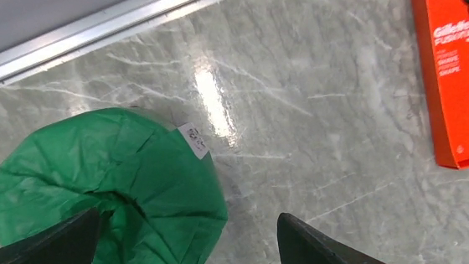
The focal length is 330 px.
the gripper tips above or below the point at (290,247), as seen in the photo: above
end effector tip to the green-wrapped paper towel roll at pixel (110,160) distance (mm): 45
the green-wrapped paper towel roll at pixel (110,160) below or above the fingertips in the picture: above
